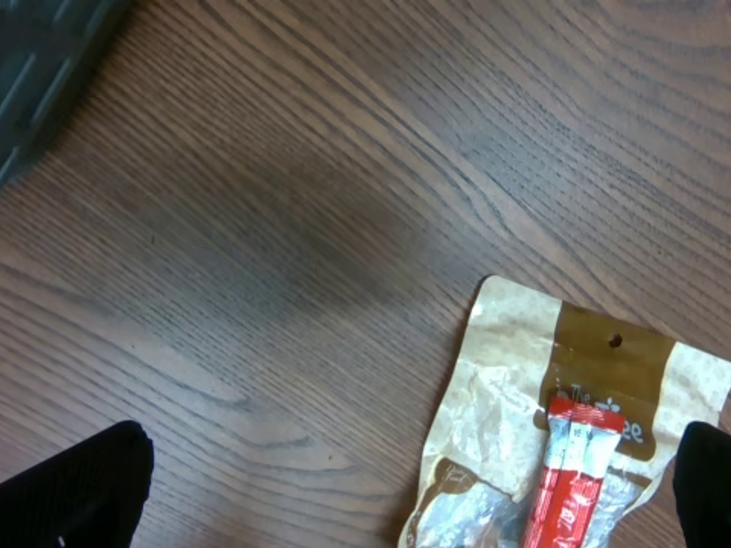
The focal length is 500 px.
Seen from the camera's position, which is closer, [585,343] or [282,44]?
[282,44]

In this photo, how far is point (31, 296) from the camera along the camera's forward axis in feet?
0.81

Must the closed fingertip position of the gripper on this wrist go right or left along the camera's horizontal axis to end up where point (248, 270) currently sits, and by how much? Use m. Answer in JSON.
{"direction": "left", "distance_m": 0.062}

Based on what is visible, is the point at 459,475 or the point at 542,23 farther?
the point at 459,475

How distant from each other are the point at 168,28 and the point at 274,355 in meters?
0.15

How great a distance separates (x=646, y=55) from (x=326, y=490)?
272 millimetres

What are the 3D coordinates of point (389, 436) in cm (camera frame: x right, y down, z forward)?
(1.3, 8.7, 26.5)

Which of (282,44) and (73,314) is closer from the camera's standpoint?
(282,44)

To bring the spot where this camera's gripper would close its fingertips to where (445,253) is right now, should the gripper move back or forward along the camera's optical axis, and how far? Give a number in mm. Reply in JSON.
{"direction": "forward", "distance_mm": 144}

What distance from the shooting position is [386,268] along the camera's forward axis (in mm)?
241

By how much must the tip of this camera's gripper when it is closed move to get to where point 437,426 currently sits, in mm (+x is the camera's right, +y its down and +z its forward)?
(31, 45, 159)

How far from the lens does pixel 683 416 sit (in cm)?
25.2

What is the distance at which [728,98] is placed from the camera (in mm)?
219

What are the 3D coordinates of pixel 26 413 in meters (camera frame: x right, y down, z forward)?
(-0.171, 0.071, 0.263)

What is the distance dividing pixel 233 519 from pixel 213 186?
0.602 feet

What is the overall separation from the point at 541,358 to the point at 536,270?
0.04 metres

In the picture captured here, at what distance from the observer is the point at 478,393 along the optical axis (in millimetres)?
243

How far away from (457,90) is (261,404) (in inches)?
7.17

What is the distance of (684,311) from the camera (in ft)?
0.81

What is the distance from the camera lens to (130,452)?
91mm

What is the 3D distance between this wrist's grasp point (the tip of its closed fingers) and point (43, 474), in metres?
0.06

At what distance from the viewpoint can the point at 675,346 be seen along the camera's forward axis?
0.25 metres

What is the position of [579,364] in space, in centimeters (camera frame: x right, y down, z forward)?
(10.9, 4.6, 24.3)

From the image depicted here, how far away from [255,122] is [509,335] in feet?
0.52

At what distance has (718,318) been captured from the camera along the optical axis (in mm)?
247
